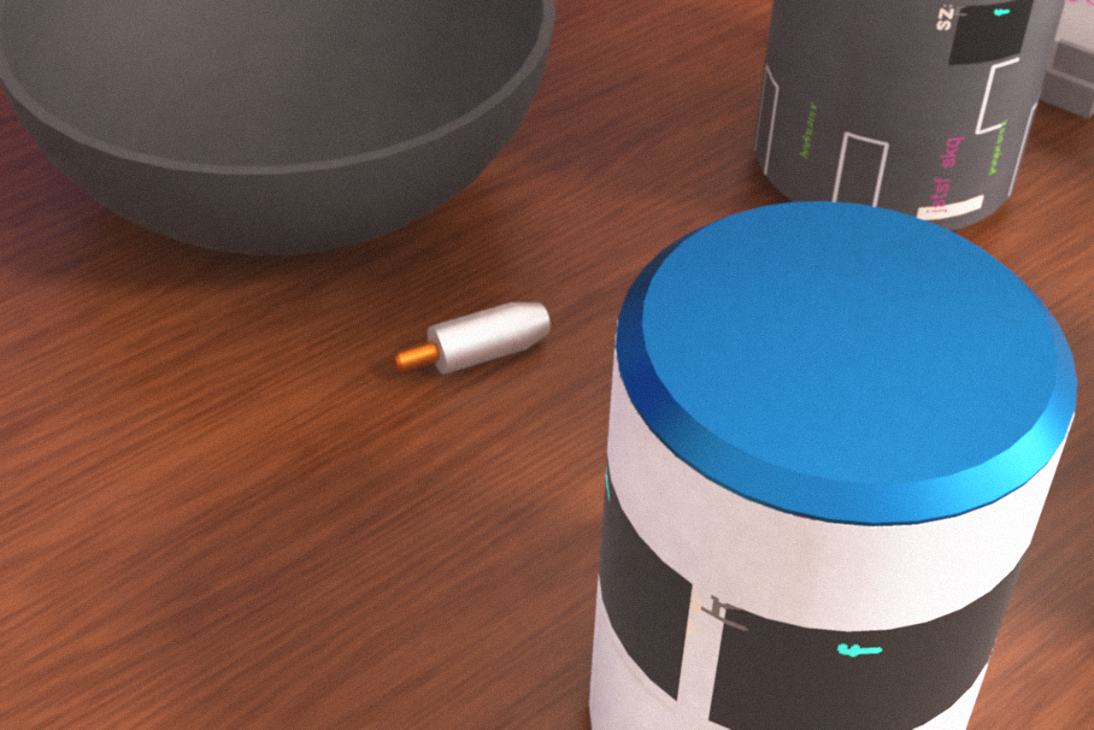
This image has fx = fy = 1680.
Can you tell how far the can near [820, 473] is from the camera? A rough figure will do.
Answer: 25 centimeters.
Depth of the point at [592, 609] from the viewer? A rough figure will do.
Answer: 37 centimeters.
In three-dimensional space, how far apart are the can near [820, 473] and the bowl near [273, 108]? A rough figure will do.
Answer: 28 centimeters.
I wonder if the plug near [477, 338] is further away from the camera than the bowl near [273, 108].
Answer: No.
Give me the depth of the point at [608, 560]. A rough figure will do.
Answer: 30 centimeters.
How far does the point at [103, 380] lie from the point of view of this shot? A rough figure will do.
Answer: 41 centimeters.
